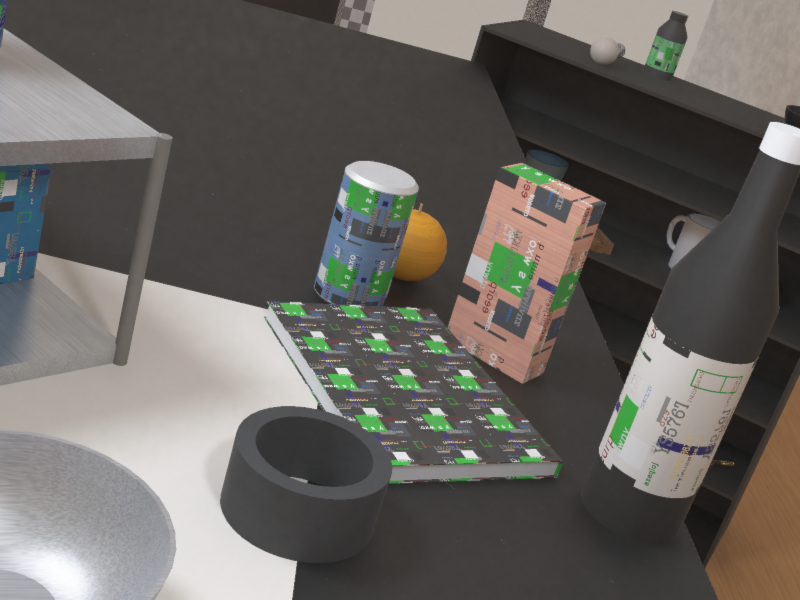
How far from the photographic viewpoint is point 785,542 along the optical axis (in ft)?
7.630

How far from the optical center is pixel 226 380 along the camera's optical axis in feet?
2.906

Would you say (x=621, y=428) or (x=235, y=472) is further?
(x=621, y=428)

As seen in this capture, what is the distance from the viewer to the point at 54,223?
1048 mm

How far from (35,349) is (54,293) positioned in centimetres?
8.8

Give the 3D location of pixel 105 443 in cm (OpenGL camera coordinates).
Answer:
(-19.2, -9.4, -77.3)

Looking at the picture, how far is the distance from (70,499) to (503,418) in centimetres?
36.8

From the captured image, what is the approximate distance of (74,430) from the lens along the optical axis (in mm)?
776

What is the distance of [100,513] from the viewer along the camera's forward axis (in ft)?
2.149

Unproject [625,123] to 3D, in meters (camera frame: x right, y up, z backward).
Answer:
(0.422, 0.330, -2.218)

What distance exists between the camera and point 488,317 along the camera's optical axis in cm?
102.1

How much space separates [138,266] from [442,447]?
25.1 centimetres

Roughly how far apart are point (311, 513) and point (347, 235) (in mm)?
365

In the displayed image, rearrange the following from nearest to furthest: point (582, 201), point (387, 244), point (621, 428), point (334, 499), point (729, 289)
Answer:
point (334, 499), point (729, 289), point (621, 428), point (582, 201), point (387, 244)

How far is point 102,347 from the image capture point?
84.9 cm

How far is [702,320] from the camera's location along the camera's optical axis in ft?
2.545

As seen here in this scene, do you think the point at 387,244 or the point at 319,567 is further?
the point at 387,244

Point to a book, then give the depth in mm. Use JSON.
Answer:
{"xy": [411, 392], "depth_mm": 914}
